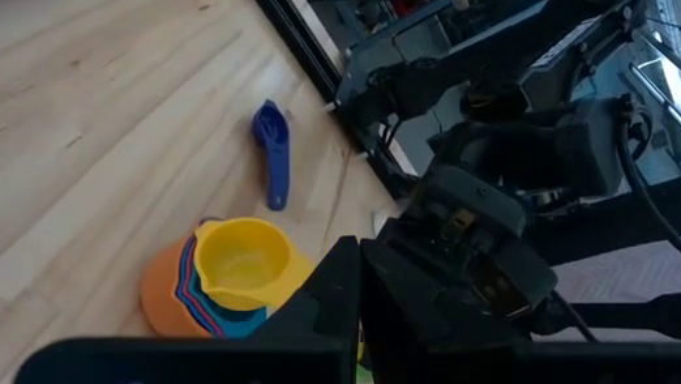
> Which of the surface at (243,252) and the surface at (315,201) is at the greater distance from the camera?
The surface at (315,201).
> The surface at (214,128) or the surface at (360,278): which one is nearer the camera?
The surface at (360,278), I think.
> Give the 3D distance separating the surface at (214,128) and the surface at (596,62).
About 0.387 m.
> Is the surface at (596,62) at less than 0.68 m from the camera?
Yes.
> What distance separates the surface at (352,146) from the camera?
That's 0.739 m.
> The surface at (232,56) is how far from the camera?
The camera is 0.523 m from the surface at (232,56).
